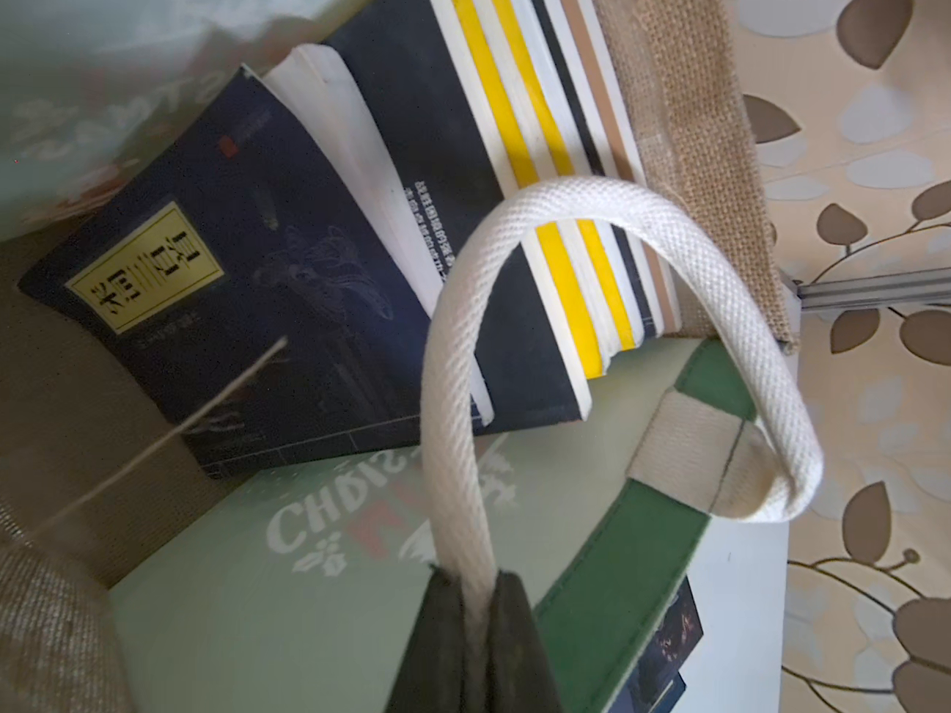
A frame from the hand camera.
Someone who gets it right says the dark blue book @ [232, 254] is on which side of the gripper in the camera view, left or right? Left
If I widen the canvas only on the side opposite where the dark blue book lies relative to the gripper, do I extend the left or right edge? Right
